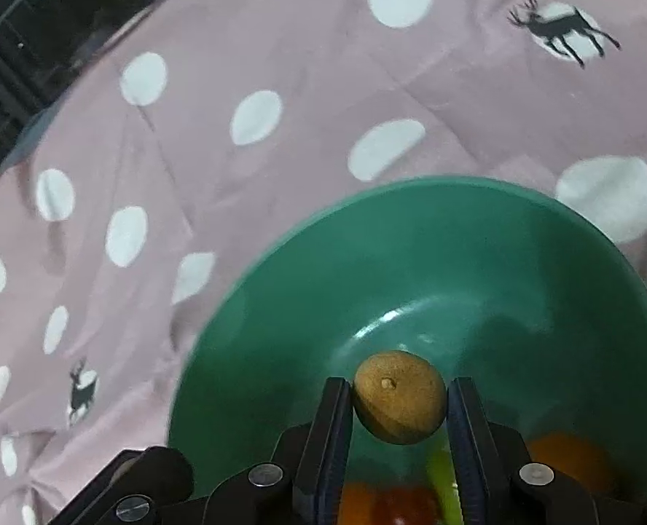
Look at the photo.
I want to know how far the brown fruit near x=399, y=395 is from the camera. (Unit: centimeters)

It's 11.3 cm away.

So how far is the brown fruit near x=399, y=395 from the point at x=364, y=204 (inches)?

I get 4.4 in.

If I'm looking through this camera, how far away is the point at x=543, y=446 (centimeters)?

The depth is 13.8 cm.

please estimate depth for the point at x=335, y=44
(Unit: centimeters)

Somewhere near 43.0 cm.

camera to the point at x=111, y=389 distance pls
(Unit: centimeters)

It's about 36.8 cm away.

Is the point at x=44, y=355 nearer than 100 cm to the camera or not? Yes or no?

Yes

